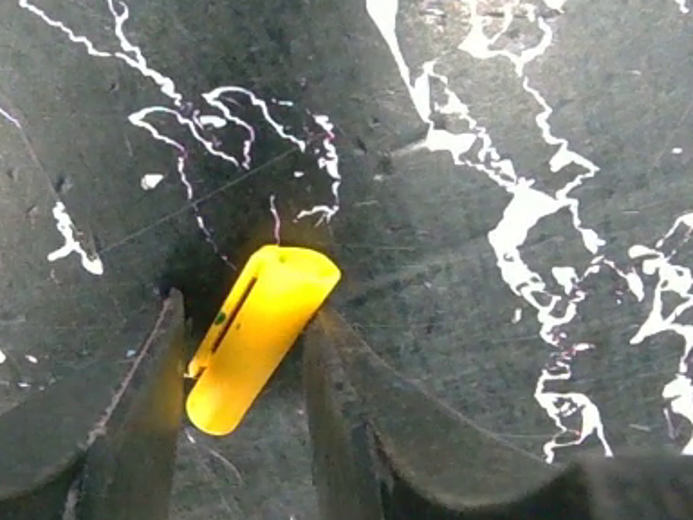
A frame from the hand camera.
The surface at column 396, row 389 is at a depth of 4 inches.
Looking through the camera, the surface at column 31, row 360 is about 6 inches away.
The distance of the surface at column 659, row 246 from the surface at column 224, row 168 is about 3 inches.
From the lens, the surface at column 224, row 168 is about 5 inches away.
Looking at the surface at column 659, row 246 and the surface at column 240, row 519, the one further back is the surface at column 240, row 519.
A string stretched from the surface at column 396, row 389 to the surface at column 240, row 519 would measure 4 inches.
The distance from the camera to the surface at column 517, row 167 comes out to 5 inches.
